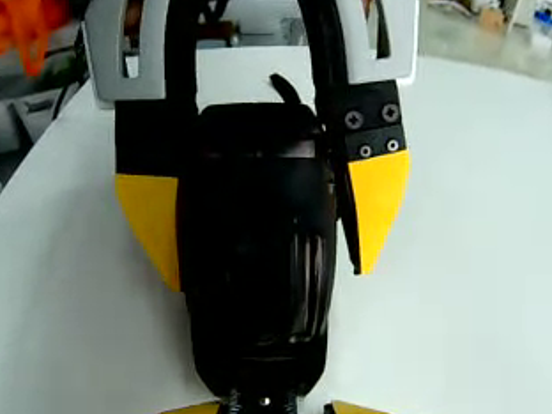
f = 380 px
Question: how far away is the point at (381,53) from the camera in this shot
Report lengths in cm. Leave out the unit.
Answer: 10.9

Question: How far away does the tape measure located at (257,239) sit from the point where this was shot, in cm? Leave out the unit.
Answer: 9.8

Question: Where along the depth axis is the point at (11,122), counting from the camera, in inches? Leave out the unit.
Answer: 49.4

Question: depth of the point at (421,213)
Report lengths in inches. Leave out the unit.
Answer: 8.3

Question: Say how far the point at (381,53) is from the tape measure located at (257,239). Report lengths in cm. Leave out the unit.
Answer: 7.0

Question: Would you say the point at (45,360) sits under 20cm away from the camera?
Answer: Yes

